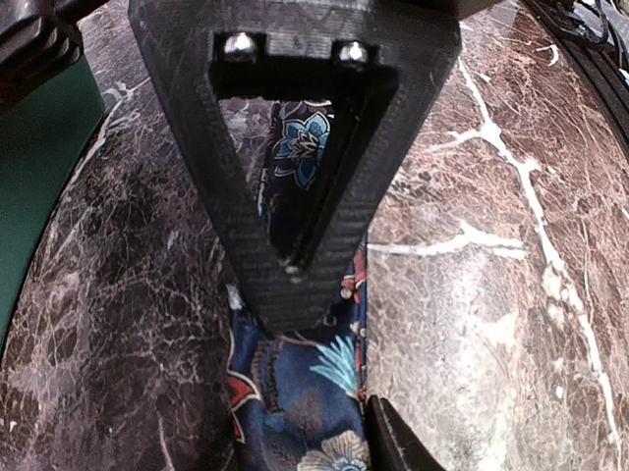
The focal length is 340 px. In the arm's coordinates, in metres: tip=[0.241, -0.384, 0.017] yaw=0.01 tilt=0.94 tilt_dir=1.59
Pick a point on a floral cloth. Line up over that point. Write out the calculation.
Floral cloth: at (296, 382)
Spot straight below the gripper: (314, 415)
Error right in the picture ≈ -0.004 m
Error up in the picture ≈ 0.009 m
Picture right, in the arm's axes = (cos(yaw), sin(yaw)) = (cos(0.01), sin(0.01)) = (1.000, 0.010)
Picture up, in the arm's axes = (-sin(yaw), cos(yaw)) = (-0.010, 1.000)
Move = error right × picture right + error up × picture up = -0.004 × (1.000, 0.010) + 0.009 × (-0.010, 1.000) = (-0.004, 0.009) m
Target = tip + move = (0.241, -0.384) + (-0.004, 0.009) = (0.237, -0.375) m
Length of the move = √((-0.004)² + 0.009²) = 0.010 m
Lined up before moving (within 0.02 m)? 0.010 < 0.02, so yes
